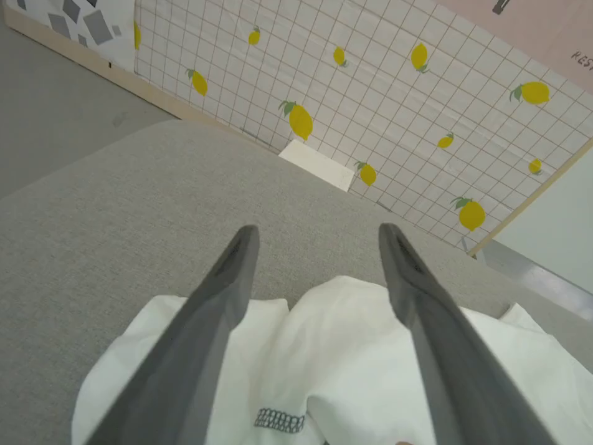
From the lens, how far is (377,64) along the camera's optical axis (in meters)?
0.744

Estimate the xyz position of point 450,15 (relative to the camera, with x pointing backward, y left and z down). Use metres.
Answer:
(-0.641, -0.338, -0.458)

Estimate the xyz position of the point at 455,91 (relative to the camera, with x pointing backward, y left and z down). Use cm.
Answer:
(-72.2, -38.8, -32.1)

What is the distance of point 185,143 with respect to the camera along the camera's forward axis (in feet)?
1.281

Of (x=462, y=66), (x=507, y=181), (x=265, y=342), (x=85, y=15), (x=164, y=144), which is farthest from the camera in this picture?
(x=85, y=15)

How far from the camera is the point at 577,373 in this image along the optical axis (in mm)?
342

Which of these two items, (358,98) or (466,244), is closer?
(358,98)

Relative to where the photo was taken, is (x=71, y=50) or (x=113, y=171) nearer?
(x=113, y=171)

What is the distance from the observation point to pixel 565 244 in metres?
1.027

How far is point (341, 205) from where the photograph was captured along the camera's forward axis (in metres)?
0.409

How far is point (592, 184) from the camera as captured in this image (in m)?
0.890

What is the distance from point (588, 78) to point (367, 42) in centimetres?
49.8

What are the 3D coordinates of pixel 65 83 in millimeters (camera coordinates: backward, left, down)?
(-946, 726, -436)

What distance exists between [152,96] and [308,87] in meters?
0.539

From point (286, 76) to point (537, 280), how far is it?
1185mm

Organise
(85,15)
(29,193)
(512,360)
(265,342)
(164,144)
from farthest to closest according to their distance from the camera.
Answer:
(85,15)
(164,144)
(512,360)
(29,193)
(265,342)

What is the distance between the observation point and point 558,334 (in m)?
0.383

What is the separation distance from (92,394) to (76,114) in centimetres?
96.2

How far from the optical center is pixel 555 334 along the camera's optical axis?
0.380m

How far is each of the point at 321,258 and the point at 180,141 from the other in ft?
0.768

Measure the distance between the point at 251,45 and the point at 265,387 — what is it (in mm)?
851

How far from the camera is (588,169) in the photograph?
87.2 centimetres

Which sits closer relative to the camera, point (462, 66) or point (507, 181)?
point (462, 66)
